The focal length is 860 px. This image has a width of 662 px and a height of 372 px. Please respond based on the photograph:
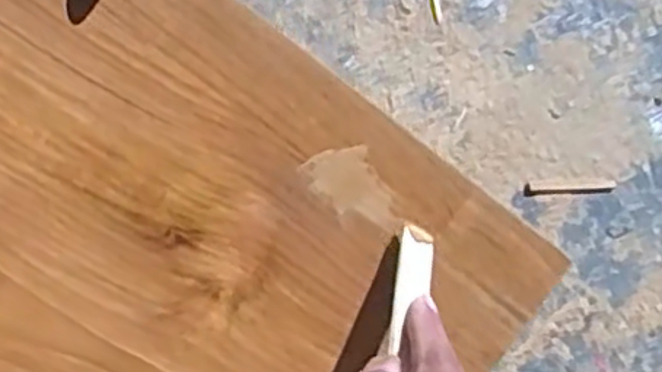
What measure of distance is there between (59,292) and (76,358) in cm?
3.4

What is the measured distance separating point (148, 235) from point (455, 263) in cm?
15.6

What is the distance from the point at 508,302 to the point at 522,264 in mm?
21

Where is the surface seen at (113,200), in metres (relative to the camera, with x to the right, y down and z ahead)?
(-0.092, 0.006, 0.357)

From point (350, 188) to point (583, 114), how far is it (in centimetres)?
23.7

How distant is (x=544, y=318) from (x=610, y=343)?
0.040 m

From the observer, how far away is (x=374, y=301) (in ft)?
1.391

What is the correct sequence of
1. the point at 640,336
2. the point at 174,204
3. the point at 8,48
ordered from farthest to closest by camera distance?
the point at 640,336, the point at 174,204, the point at 8,48

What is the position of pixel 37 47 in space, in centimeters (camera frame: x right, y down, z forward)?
(-11.4, -5.4, 32.6)

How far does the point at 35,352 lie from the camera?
36.6cm

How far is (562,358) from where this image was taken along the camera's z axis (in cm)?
53.4

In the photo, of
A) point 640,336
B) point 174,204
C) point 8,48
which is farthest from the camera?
point 640,336

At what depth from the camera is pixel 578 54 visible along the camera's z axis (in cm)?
58.6

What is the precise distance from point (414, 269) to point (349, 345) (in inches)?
2.09

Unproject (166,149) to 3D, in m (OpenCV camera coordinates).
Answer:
(-0.070, -0.015, 0.360)

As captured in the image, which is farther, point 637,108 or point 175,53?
point 637,108

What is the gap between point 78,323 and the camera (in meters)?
0.369

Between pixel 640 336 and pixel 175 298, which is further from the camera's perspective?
pixel 640 336

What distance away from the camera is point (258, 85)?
0.368 meters

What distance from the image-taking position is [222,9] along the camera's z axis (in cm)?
35.1

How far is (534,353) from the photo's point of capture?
0.534 meters

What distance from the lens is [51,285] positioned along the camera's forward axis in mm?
358
